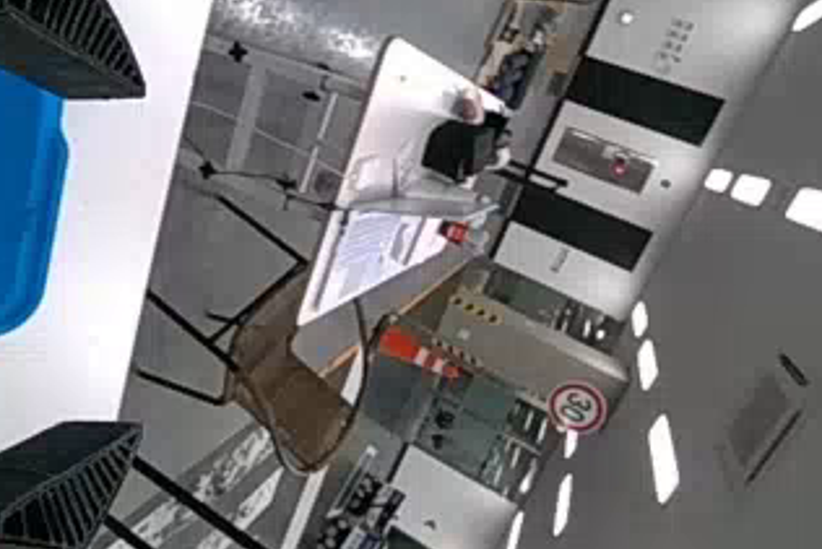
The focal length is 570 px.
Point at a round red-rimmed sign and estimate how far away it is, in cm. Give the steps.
Location: (576, 401)
Endpoints: (550, 408), (607, 408)
Size in the image = 607 - 550 = 57 px
Physical size ~ 44.1 cm
Depth = focal length * physical size / size in the image = 570 * 44.1 / 57 = 441.0 cm
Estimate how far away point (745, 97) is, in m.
7.38
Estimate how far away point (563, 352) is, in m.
7.66
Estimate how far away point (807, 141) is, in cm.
519.4
